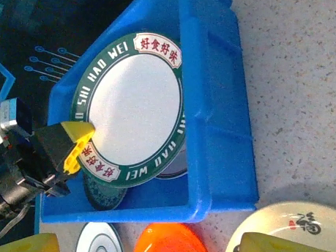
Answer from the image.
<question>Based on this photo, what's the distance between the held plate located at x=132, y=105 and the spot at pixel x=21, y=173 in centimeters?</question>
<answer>14.2cm</answer>
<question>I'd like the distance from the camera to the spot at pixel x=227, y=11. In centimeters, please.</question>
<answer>32.1cm</answer>
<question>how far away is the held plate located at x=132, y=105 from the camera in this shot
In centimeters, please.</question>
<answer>33.3cm</answer>
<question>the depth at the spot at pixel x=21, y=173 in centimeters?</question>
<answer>28.7cm</answer>
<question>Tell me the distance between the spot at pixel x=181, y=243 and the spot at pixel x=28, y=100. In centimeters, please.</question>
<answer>56.7cm</answer>
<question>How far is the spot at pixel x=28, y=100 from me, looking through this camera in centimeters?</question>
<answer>70.7cm</answer>
